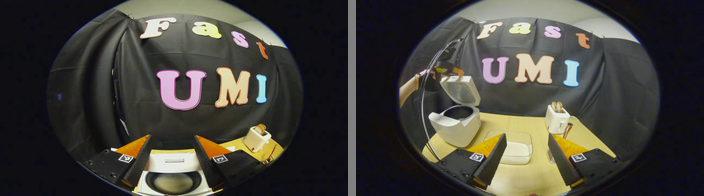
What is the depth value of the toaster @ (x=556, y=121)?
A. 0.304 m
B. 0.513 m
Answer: B
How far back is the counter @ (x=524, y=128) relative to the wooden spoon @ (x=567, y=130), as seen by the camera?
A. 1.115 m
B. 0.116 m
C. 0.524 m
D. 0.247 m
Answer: D
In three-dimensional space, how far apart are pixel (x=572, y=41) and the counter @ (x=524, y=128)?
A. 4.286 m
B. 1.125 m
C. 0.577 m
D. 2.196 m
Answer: B
